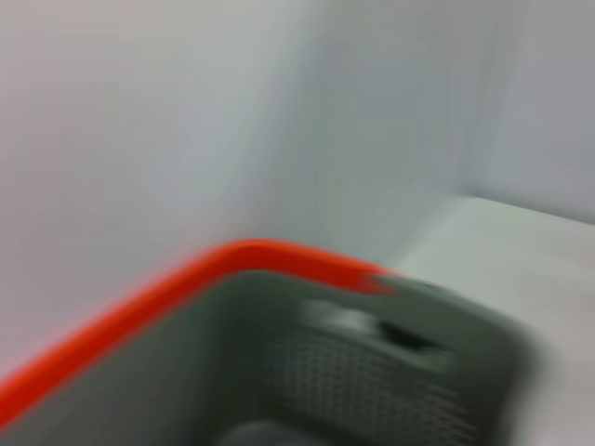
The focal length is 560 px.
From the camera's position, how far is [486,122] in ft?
2.623

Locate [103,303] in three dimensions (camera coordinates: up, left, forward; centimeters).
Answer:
(-5.1, 12.4, 37.6)

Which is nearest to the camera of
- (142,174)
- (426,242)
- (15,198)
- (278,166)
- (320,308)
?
(15,198)

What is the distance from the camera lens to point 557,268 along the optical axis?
68.7 cm

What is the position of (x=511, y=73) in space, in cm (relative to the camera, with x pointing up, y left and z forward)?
(20.1, -29.0, 75.1)

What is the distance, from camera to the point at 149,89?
352 millimetres

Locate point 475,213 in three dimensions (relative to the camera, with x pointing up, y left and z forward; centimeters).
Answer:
(1.9, -26.2, 80.9)

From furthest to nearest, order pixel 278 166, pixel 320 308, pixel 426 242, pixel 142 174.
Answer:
pixel 426 242 → pixel 278 166 → pixel 320 308 → pixel 142 174

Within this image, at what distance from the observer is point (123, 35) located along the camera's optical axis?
12.74 inches

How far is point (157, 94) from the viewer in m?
0.358

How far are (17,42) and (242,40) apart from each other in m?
0.168

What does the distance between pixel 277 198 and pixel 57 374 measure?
23.7cm

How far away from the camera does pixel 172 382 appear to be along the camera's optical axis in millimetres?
439

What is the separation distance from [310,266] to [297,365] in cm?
9.6

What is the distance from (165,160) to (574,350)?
1.462 feet

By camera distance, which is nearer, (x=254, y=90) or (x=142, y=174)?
(x=142, y=174)

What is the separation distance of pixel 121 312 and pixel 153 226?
6.2 centimetres

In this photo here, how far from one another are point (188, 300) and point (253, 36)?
0.200 meters

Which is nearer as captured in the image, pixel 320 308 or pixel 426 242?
pixel 320 308

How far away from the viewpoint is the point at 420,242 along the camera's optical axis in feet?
2.477

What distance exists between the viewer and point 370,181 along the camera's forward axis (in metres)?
0.644

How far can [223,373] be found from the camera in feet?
1.573

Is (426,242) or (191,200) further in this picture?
(426,242)
